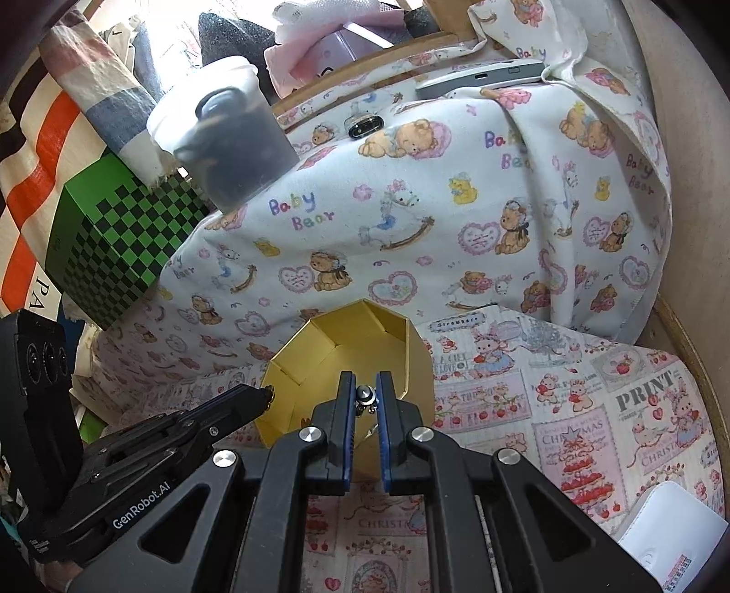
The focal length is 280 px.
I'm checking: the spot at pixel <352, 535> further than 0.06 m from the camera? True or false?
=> True.
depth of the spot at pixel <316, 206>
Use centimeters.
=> 15.4 cm.
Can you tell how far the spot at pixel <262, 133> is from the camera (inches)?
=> 6.2 in.
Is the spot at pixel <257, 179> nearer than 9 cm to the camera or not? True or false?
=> False.
